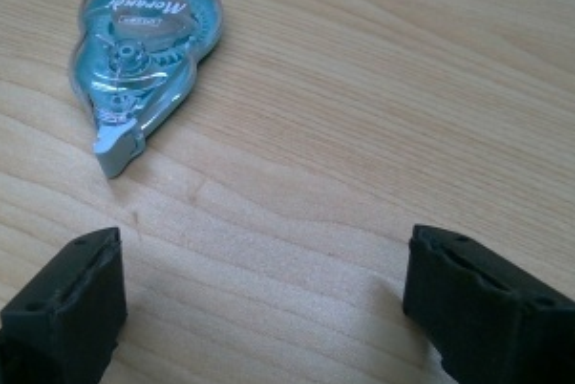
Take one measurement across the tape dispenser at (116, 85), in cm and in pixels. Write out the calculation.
Actual size ≈ 3.8 cm
Opposite edges: (73, 85), (193, 85)
Size in pixels = 193 - 73 = 120 px
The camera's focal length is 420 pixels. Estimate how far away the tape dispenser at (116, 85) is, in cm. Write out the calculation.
Distance from the camera = focal length · actual size / size in pixels = 420 · 3.8 / 120 = 13.3 cm
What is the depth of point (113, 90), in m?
0.124
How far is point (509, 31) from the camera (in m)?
0.160
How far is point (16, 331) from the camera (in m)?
0.060
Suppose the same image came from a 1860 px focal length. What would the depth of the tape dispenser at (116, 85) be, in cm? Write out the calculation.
Distance from the camera = focal length · actual size / size in pixels = 1860 · 3.8 / 120 = 58.9 cm
